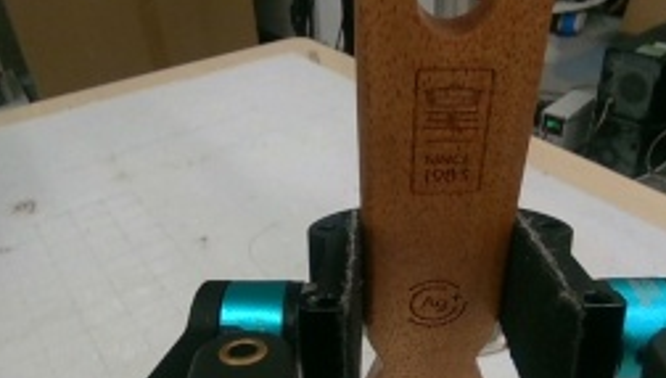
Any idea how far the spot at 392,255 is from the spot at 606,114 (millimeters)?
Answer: 1725 mm.
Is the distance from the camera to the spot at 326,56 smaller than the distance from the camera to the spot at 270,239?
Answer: No.
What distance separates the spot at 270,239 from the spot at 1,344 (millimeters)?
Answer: 166 mm.
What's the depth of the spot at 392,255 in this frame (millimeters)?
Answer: 91 mm.
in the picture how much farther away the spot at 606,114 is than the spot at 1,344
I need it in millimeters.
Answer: 1289 mm.
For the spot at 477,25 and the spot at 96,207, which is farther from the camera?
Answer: The spot at 96,207.
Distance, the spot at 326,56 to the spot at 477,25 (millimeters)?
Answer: 678 mm.
